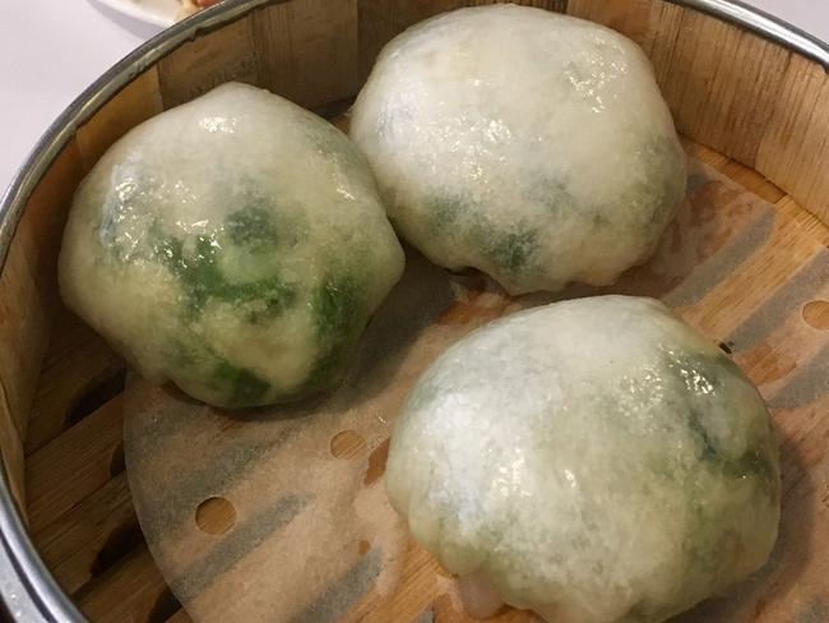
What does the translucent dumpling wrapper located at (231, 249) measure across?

5.8 cm.

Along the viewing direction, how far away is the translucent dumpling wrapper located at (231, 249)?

26.5 cm.

